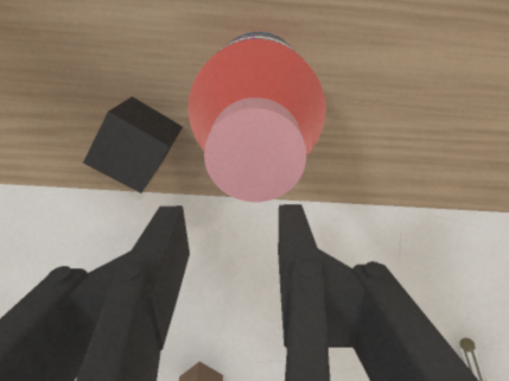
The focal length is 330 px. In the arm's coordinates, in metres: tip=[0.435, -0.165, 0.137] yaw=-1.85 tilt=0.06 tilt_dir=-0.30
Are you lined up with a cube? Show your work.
Cube: pixel (132, 144)
Going straight down, the gripper lands at: (240, 173)
Offset right in the image ≈ -0.074 m
Offset up in the image ≈ -0.013 m (as if seen from straight overhead; perspective puts the point's pixel above the landing spot)
Image right, in the arm's axes = (cos(yaw), sin(yaw)) = (cos(-1.85), sin(-1.85)) = (-0.276, -0.961)
Image up, in the arm's axes = (-sin(yaw), cos(yaw)) = (0.961, -0.276)
Move = offset right × image right + offset up × image up = -0.074 × (-0.276, -0.961) + (-0.013) × (0.961, -0.276) = (0.008, 0.075) m
Goal = tip + move = (0.435, -0.165) + (0.008, 0.075) = (0.443, -0.090) m
Distance to move = √(0.008² + 0.075²) = 0.075 m
Lined up (within 0.02 m)? 0.075 ≥ 0.02, so no
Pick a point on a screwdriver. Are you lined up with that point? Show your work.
Screwdriver: pixel (472, 357)
Going straight down, the gripper lands at: (240, 173)
Offset right in the image ≈ 0.235 m
Offset up in the image ≈ -0.274 m
Image right, in the arm's axes = (cos(yaw), sin(yaw)) = (cos(-1.85), sin(-1.85)) = (-0.276, -0.961)
Image up, in the arm's axes = (-sin(yaw), cos(yaw)) = (0.961, -0.276)
Move = offset right × image right + offset up × image up = 0.235 × (-0.276, -0.961) + (-0.274) × (0.961, -0.276) = (-0.328, -0.150) m
Goal = tip + move = (0.435, -0.165) + (-0.328, -0.150) = (0.107, -0.315) m
Distance to move = √((-0.328)² + (-0.150)²) = 0.361 m
Lined up (within 0.02 m)? 0.361 ≥ 0.02, so no
